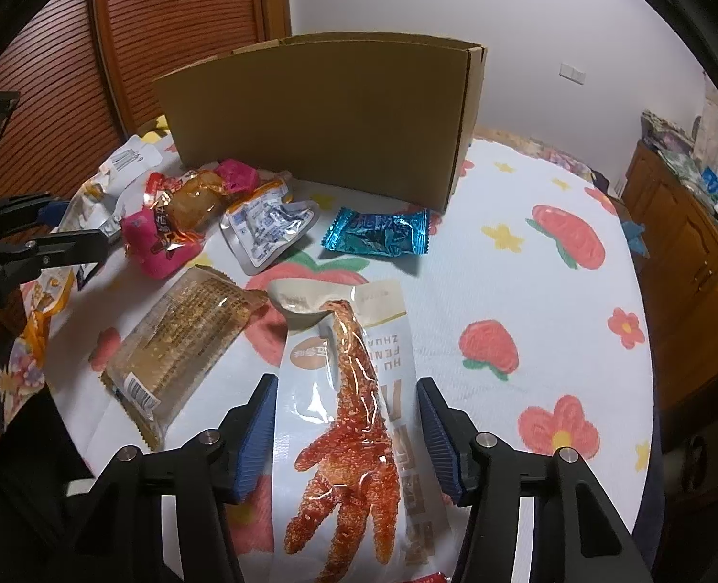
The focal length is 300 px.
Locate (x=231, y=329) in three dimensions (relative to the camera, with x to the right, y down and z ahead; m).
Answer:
(-0.067, 0.020, 0.145)

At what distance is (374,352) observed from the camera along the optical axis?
126 mm

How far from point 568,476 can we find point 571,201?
283 mm

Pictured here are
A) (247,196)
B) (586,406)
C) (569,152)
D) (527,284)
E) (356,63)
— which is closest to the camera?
(586,406)

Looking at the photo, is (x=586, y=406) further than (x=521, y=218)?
No

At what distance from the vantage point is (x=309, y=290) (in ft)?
0.470

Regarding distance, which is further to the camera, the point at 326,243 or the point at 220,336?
the point at 326,243

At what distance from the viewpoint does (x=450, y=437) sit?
0.075 metres

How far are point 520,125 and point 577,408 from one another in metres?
2.084

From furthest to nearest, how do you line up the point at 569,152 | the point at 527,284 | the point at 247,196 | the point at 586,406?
the point at 569,152 → the point at 247,196 → the point at 527,284 → the point at 586,406

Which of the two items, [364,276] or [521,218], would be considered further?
[521,218]

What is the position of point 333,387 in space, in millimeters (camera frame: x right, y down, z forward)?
(-10, 38, 112)

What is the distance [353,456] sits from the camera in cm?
9.0

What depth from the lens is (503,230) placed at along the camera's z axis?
0.200 metres

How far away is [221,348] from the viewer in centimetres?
14.1

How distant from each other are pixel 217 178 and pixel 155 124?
0.614m

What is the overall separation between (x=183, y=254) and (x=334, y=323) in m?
0.130

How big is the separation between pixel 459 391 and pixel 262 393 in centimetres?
8.9

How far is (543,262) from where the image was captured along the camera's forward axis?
180 millimetres

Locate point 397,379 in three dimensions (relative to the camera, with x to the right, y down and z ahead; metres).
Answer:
(0.016, 0.036, 0.117)

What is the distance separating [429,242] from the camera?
19.0cm

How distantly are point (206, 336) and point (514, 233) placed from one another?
0.215m

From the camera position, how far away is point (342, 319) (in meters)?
0.131
